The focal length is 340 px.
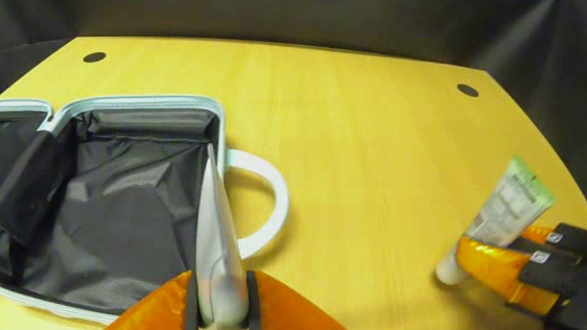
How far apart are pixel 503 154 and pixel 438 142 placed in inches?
5.51

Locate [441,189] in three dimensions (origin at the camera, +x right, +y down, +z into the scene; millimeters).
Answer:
(205, 41, 428)

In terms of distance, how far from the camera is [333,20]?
675mm

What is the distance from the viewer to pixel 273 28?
2.260 ft

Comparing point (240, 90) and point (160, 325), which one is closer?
point (160, 325)

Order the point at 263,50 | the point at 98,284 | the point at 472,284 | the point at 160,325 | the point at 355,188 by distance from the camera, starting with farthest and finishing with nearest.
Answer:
the point at 263,50 → the point at 355,188 → the point at 472,284 → the point at 98,284 → the point at 160,325

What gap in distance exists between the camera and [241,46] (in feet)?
2.29

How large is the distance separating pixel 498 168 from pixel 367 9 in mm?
460

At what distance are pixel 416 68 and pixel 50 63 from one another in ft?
2.81

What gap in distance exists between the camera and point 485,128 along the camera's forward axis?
55.5 centimetres

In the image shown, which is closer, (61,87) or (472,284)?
(472,284)

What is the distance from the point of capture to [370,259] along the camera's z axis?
13.42 inches

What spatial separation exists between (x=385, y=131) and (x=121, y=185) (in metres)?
0.39

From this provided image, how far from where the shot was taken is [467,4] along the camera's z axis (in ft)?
2.07

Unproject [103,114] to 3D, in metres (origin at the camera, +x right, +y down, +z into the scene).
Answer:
(-0.248, -0.074, 0.384)

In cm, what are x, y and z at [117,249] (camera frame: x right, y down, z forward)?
(-17.4, 10.2, 29.7)

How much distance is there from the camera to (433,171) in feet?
1.49

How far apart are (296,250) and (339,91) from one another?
0.36 meters

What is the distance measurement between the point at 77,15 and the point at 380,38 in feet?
2.43

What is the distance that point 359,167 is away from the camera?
0.45 m

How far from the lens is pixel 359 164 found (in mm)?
451

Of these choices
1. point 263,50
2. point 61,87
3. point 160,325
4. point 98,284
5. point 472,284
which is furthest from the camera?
point 263,50

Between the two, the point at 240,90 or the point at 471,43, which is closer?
the point at 240,90
